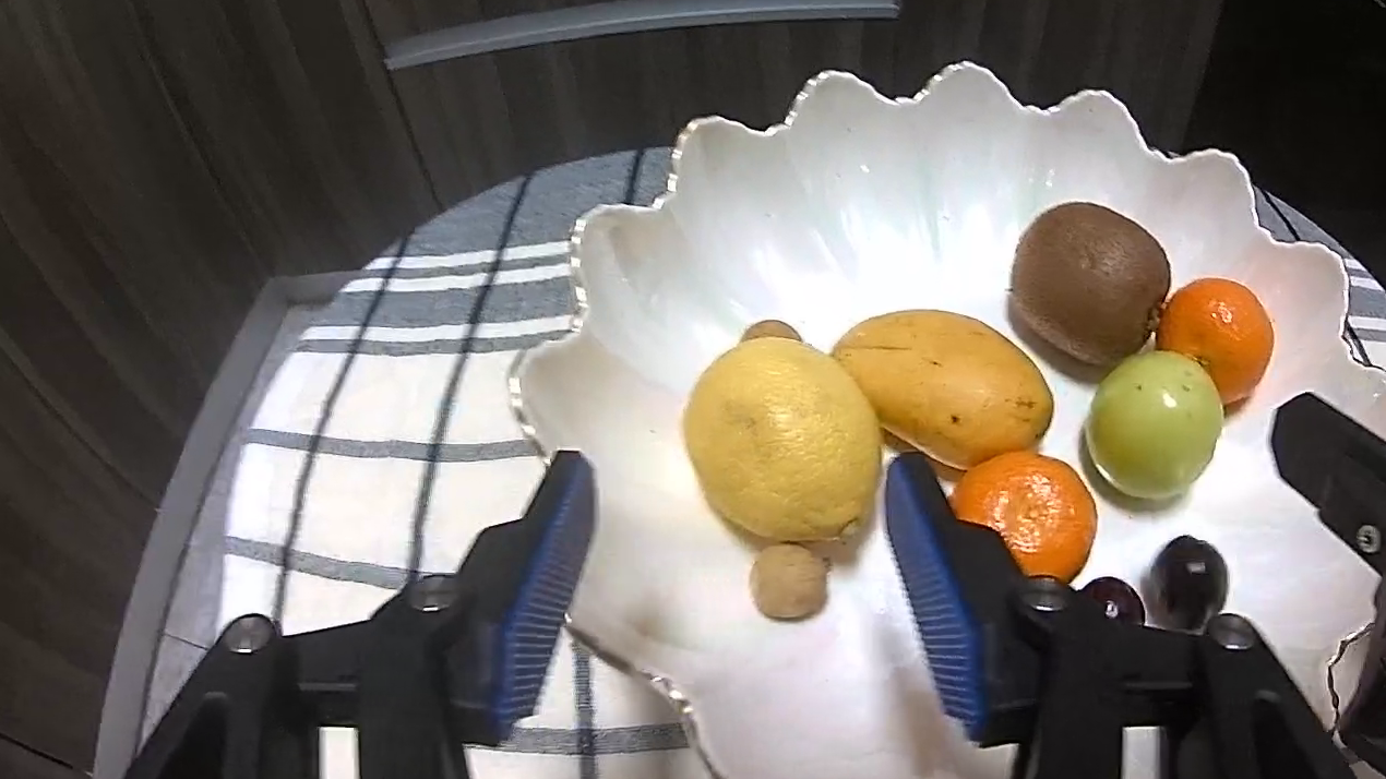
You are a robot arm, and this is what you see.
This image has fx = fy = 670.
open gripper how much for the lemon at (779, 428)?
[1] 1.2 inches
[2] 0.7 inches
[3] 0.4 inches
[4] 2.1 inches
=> 4
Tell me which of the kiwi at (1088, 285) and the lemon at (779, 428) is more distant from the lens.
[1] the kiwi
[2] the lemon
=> 1
